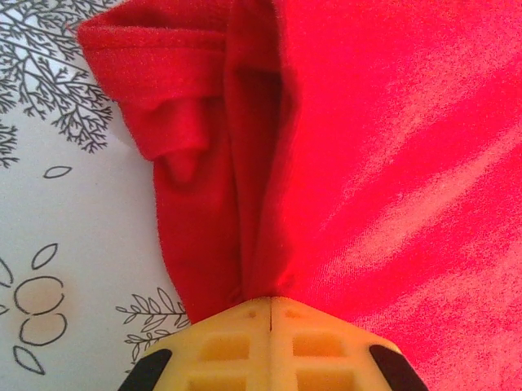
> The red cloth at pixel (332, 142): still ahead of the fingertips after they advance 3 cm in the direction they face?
nope
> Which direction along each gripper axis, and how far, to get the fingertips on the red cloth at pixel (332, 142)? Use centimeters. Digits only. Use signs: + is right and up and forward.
+1.8, +4.6, +1.8
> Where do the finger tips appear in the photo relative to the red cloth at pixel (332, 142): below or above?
below
